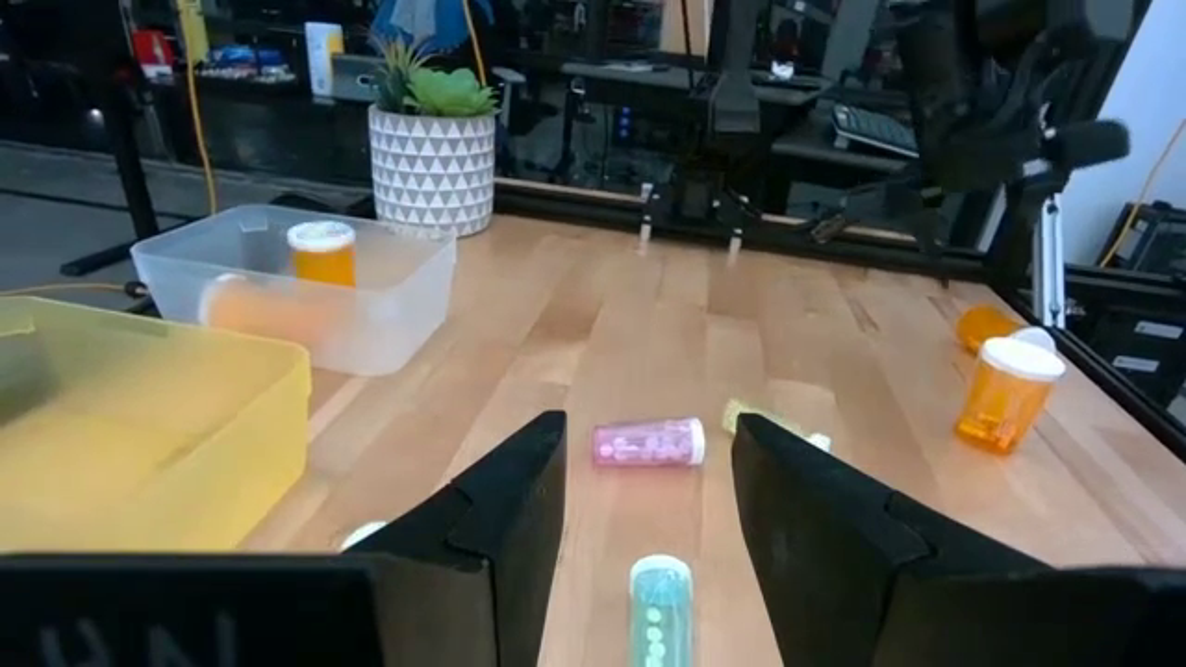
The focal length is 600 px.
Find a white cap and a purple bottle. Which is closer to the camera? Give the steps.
White cap: pixel (1010, 354), depth ≈ 38.3 cm
Purple bottle: pixel (643, 443), depth ≈ 34.1 cm
Comparison: 34.1 < 38.3
Closer to the camera: purple bottle
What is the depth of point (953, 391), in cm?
46.7
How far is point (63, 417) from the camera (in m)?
0.332
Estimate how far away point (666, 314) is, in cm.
53.7
